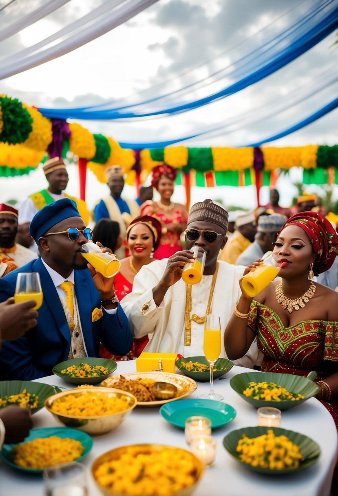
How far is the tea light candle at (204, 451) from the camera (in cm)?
148.7
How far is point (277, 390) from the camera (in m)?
2.023
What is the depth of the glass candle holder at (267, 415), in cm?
177.1
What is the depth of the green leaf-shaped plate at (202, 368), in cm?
243.9
